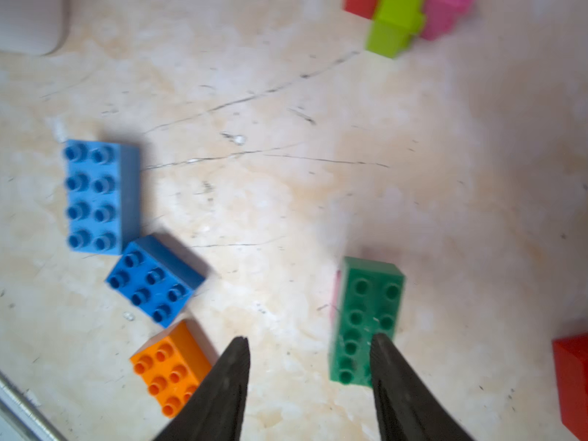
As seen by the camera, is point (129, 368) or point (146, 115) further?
point (129, 368)

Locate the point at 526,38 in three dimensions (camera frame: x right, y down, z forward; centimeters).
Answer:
(14.4, -10.5, 14.4)

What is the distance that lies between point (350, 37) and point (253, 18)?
0.061m

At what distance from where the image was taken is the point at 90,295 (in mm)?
187

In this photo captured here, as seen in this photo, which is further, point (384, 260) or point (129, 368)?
point (129, 368)

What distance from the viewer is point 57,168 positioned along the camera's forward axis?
0.176m

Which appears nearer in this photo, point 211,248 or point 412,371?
point 412,371

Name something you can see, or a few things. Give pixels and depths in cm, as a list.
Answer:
- green block [367,316]: 13.2 cm
- orange block [169,373]: 16.7 cm

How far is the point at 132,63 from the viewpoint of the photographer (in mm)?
162

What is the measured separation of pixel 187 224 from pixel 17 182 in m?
0.120

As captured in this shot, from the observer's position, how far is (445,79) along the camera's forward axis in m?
0.150

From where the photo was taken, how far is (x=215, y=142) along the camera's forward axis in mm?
166

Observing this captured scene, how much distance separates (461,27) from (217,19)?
0.151 m

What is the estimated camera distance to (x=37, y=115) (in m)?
0.171

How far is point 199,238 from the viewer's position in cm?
17.5

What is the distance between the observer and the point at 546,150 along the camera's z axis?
15.2 centimetres

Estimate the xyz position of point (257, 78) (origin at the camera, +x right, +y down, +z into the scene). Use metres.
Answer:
(-0.023, -0.084, 0.158)

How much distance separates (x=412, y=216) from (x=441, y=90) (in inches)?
2.99
